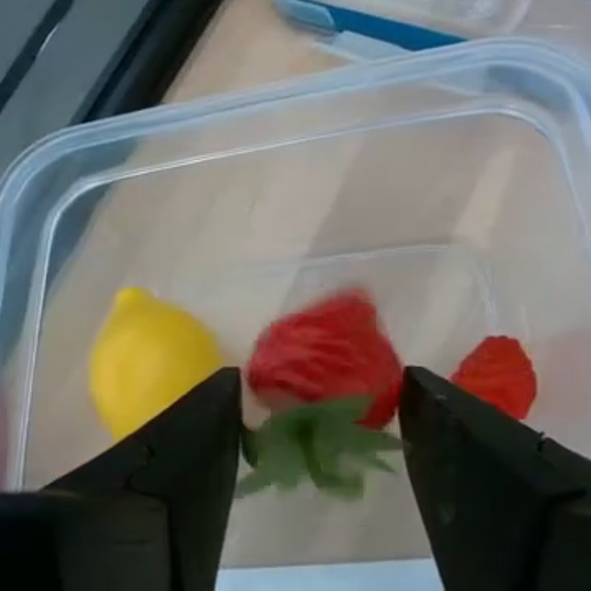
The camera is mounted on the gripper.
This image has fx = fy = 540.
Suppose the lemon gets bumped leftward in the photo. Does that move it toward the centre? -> no
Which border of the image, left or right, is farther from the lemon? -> right
